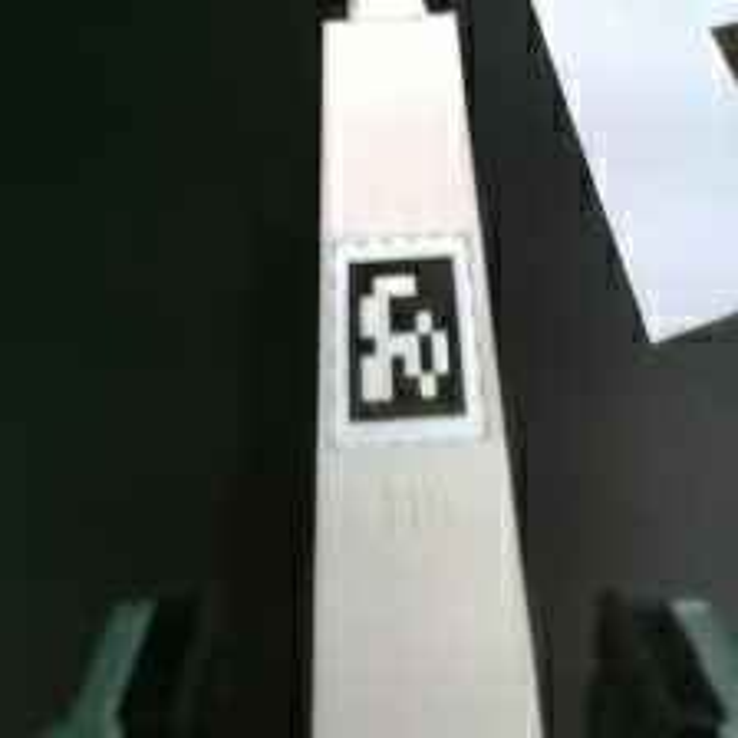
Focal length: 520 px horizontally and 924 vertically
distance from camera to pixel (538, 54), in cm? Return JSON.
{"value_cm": 16.1}
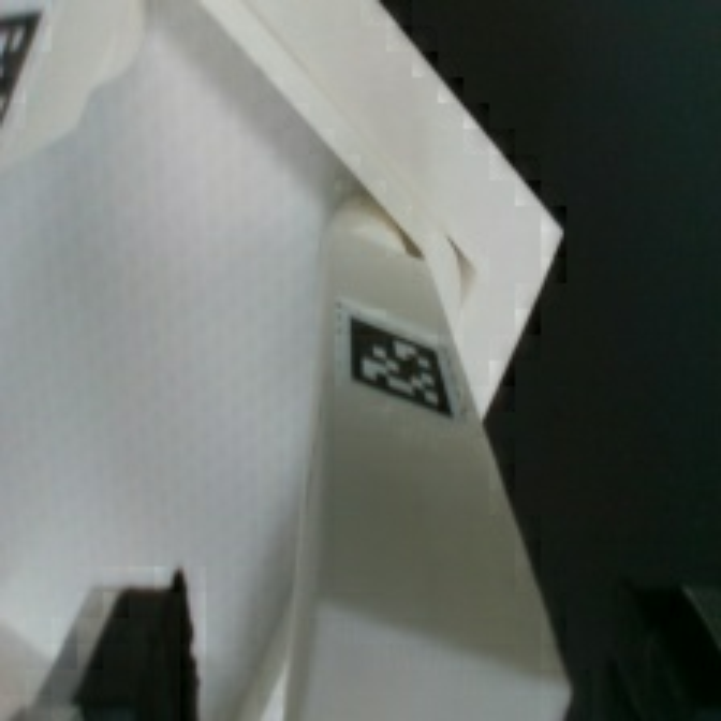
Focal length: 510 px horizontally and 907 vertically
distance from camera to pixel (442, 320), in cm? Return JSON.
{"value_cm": 12.9}
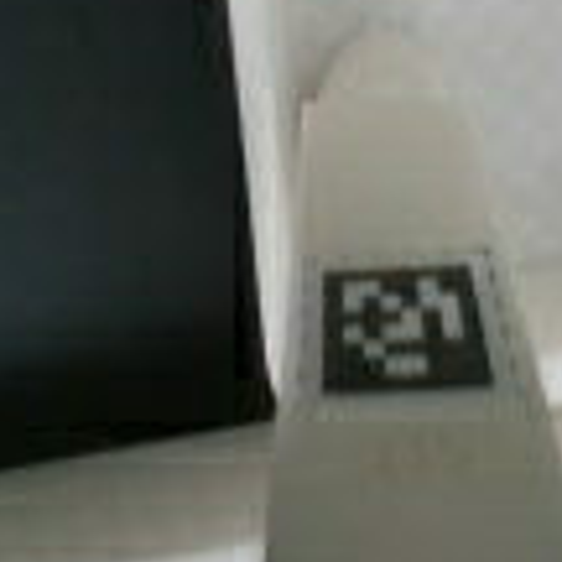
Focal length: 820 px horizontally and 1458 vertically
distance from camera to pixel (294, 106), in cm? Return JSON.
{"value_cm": 18.1}
